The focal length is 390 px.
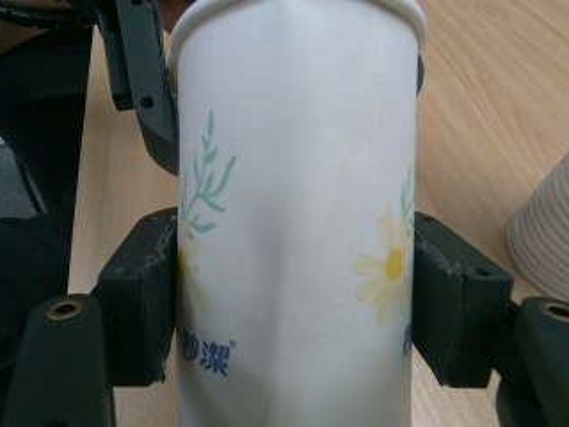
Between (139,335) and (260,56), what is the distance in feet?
0.185

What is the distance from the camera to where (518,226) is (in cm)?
23.1

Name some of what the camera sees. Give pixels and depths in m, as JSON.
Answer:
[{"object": "flower-printed wall", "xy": [292, 178], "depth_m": 0.071}]

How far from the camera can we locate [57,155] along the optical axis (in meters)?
0.404

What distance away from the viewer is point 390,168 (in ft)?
0.256

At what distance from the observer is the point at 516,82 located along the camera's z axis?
33.6 centimetres

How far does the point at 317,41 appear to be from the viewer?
7.2cm

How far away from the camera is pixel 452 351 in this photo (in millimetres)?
78

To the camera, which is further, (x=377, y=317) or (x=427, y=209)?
(x=427, y=209)

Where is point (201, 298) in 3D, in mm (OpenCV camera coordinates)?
(-17, 17, 78)

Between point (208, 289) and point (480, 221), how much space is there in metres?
0.221

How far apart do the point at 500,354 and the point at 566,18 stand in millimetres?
452

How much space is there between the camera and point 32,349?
0.055 metres

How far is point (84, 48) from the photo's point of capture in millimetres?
382

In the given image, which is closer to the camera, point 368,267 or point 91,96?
point 368,267

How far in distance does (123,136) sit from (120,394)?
190mm

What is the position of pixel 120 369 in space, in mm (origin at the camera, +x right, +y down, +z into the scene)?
(-31, 29, 70)
